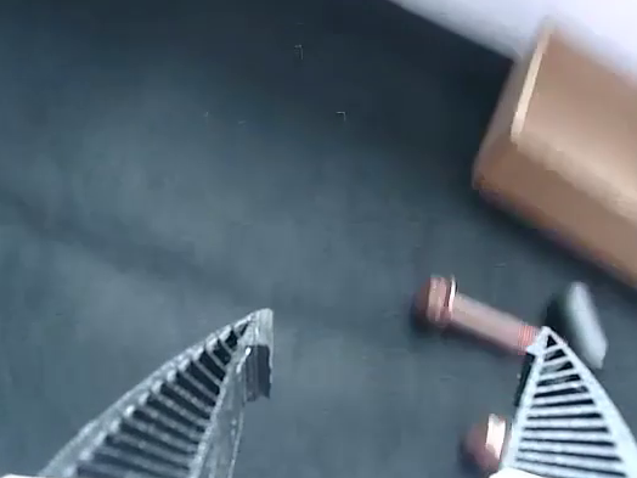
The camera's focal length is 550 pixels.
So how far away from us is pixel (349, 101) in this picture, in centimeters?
Around 30.1 centimeters
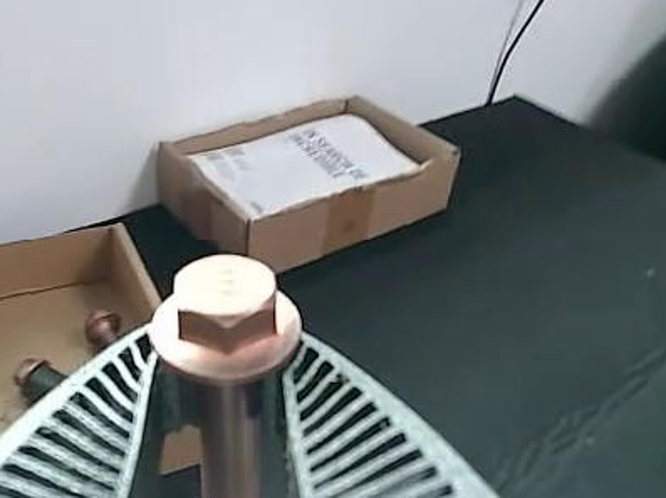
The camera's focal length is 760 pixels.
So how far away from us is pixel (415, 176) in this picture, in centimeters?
Around 57.3 centimeters
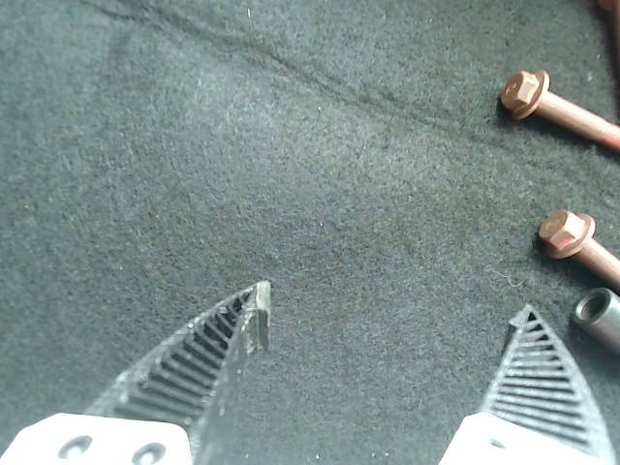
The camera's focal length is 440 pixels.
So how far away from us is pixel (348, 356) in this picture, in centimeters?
Around 14.6 centimeters
